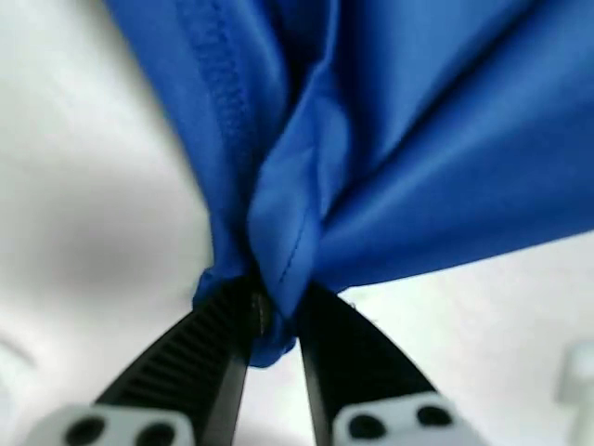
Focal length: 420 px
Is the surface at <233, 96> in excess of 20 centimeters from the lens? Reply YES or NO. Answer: NO
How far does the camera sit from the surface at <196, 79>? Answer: 10.4 centimeters
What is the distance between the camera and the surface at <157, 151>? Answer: 11.2 centimeters
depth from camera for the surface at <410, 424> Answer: 7.2 centimeters
